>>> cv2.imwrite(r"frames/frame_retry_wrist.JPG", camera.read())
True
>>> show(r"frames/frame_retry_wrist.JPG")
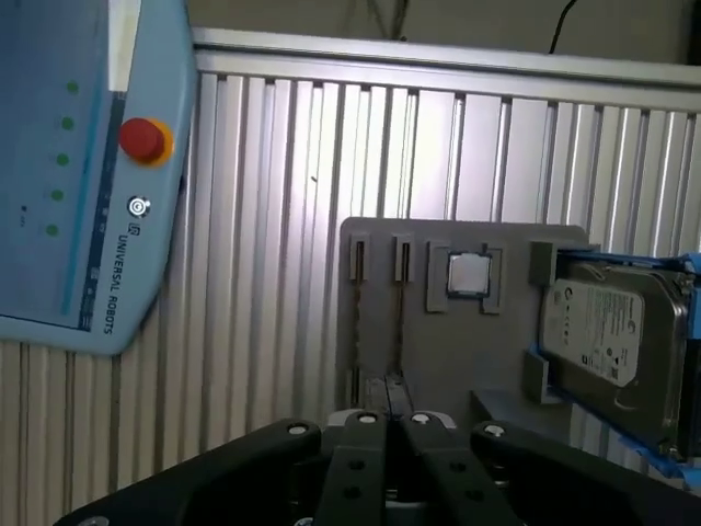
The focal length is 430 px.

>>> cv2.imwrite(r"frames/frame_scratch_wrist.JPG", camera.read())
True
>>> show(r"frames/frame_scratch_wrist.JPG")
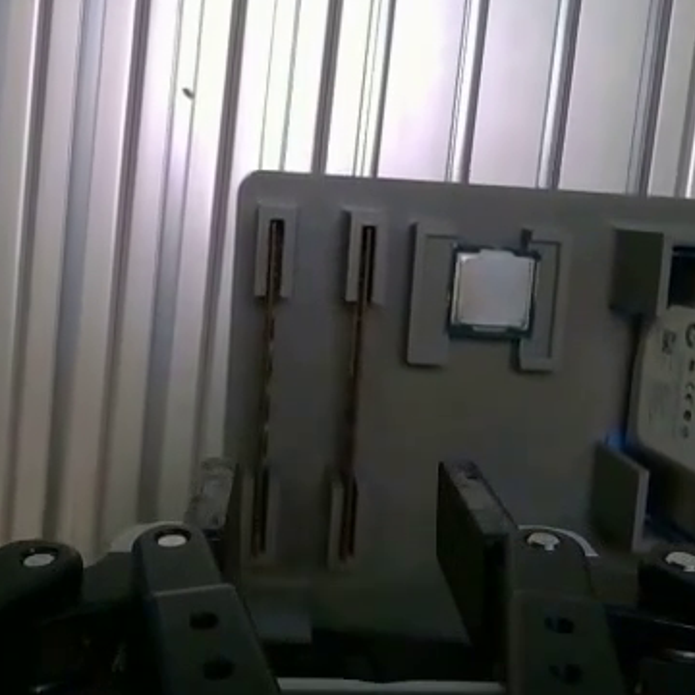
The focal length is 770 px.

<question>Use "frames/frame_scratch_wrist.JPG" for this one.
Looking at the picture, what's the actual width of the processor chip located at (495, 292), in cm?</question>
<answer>3.3 centimetres.</answer>
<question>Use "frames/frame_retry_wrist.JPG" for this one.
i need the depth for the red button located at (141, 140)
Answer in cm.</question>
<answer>30.8 centimetres.</answer>
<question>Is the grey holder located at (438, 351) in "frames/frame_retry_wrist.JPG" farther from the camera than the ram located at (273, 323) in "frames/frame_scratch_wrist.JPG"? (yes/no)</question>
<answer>Yes.</answer>
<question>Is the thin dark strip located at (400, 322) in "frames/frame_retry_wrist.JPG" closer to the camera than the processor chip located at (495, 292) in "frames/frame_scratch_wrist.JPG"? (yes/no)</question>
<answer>No.</answer>
